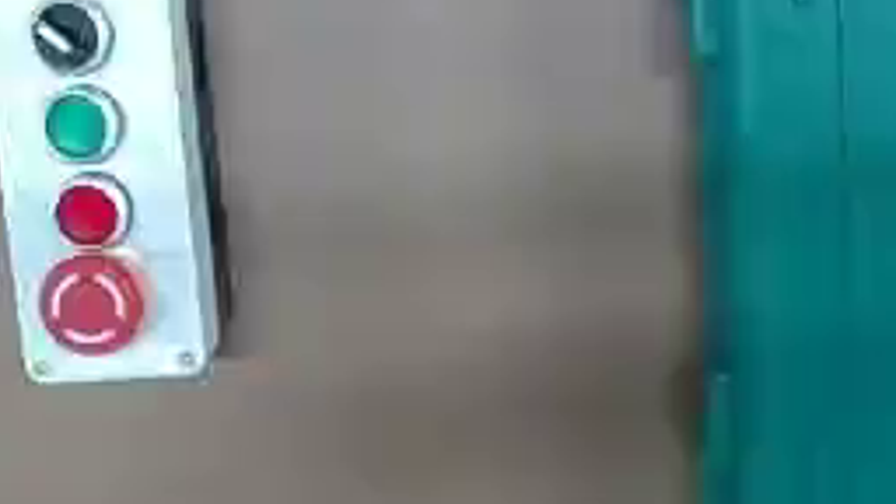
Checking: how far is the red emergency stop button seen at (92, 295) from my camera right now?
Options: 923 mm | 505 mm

505 mm

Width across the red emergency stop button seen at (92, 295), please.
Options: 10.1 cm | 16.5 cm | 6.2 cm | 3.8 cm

3.8 cm

